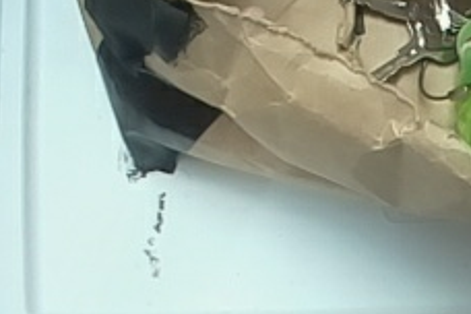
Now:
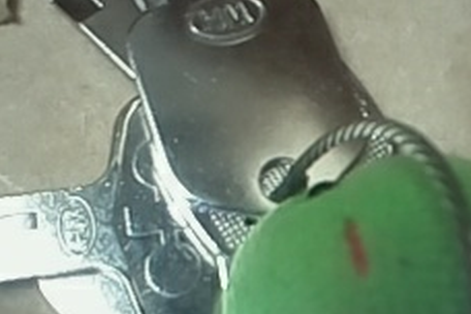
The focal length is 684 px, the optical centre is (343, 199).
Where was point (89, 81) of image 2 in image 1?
out of view
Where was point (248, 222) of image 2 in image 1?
[463, 19]
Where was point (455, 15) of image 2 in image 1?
out of view
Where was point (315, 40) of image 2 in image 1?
out of view
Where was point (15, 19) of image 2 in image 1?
out of view
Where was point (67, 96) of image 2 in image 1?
out of view
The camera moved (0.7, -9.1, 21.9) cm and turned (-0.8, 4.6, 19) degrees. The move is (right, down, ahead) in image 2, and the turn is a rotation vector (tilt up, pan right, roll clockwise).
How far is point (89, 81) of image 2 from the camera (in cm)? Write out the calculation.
Same point in image 1: out of view, so can't triangulate
Depth ≈ 8.0 cm
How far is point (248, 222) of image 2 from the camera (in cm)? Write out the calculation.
Same point in image 1: (463, 19)
Lens distortion: small
Without the rotation = (463, 19) rotated by (0.8, -4.6, -19) degrees = (342, -10)
Parallax in y = -10 - 222 = -232 px
Pixels from centre = -10 - 199 = -209 px
Depth = (focal length * move down - pixels from centre * move ahead) / parallax = (684 * (-9.1) - (-209) * 21.9) / (-232) = (-6224.4 - (-4577.1)) / (-232) = -1647.3 / (-232) = 7.1 cm
